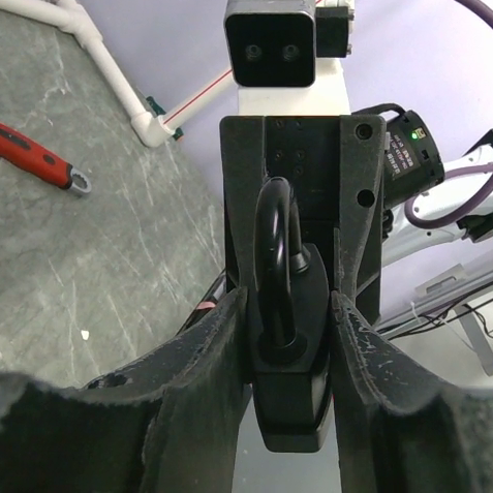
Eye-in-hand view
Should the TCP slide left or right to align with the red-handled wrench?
left

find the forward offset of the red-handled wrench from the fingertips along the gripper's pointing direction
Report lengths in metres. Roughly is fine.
0.26

